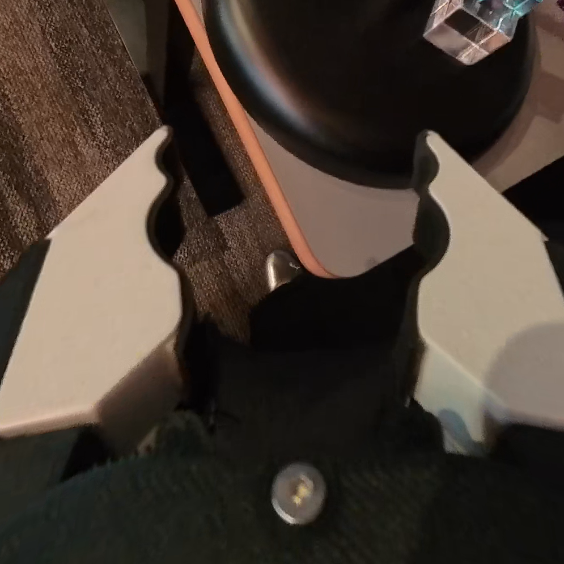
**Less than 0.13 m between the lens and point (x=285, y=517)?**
Yes.

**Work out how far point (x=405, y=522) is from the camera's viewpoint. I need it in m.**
0.054 m.

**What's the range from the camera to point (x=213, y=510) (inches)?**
2.2 in.

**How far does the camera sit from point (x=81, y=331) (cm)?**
7.7 cm.

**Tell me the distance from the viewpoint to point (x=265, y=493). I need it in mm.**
57 mm.

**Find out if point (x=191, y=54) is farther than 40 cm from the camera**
Yes.

